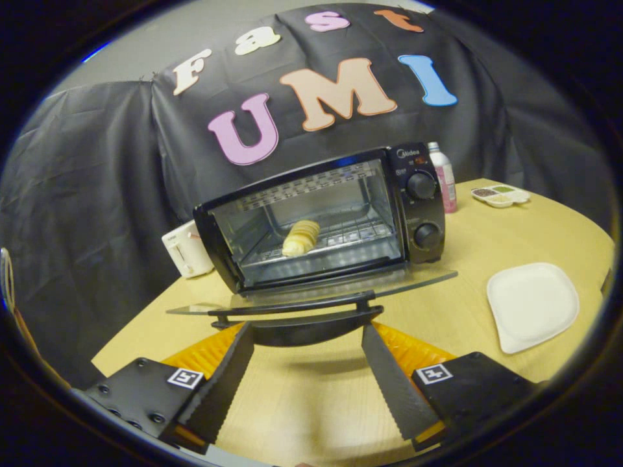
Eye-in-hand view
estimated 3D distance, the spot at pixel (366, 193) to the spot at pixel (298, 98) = 53.8 centimetres
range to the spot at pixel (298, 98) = 63.5 centimetres
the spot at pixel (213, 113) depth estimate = 72.5 centimetres
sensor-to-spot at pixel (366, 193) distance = 44.9 centimetres
